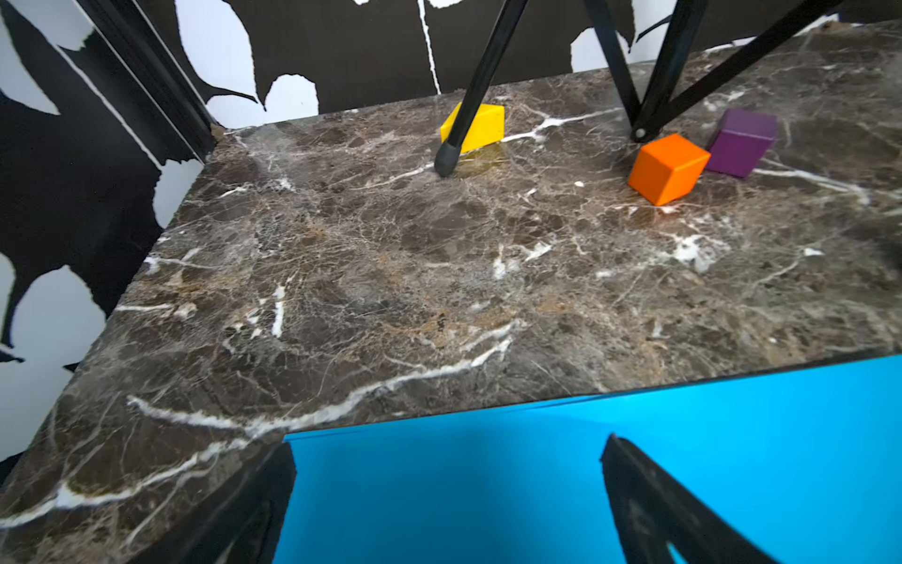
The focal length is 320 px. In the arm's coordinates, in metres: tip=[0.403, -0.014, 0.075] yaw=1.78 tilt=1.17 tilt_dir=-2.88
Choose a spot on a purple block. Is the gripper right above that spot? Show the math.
Purple block: pixel (743, 137)
Going straight down, the gripper lands at: (459, 486)
Gap right in the image ≈ 0.200 m
Gap up in the image ≈ 0.178 m
Image right, in the arm's axes = (cos(yaw), sin(yaw)) = (cos(1.78), sin(1.78)) = (-0.208, 0.978)
Image up, in the arm's axes = (-sin(yaw), cos(yaw)) = (-0.978, -0.208)
Move = gap right × image right + gap up × image up = 0.200 × (-0.208, 0.978) + 0.178 × (-0.978, -0.208) = (-0.216, 0.159) m
Goal = tip + move = (0.403, -0.014) + (-0.216, 0.159) = (0.187, 0.145) m
Distance to move = √((-0.216)² + 0.159²) = 0.268 m
Lined up (within 0.02 m)? 0.268 ≥ 0.02, so no
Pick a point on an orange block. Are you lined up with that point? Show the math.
Orange block: pixel (672, 161)
Going straight down, the gripper lands at: (459, 486)
Gap right in the image ≈ 0.146 m
Gap up in the image ≈ 0.160 m
Image right, in the arm's axes = (cos(yaw), sin(yaw)) = (cos(1.78), sin(1.78)) = (-0.208, 0.978)
Image up, in the arm's axes = (-sin(yaw), cos(yaw)) = (-0.978, -0.208)
Move = gap right × image right + gap up × image up = 0.146 × (-0.208, 0.978) + 0.160 × (-0.978, -0.208) = (-0.187, 0.110) m
Goal = tip + move = (0.403, -0.014) + (-0.187, 0.110) = (0.216, 0.096) m
Distance to move = √((-0.187)² + 0.110²) = 0.217 m
Lined up (within 0.02 m)? 0.217 ≥ 0.02, so no
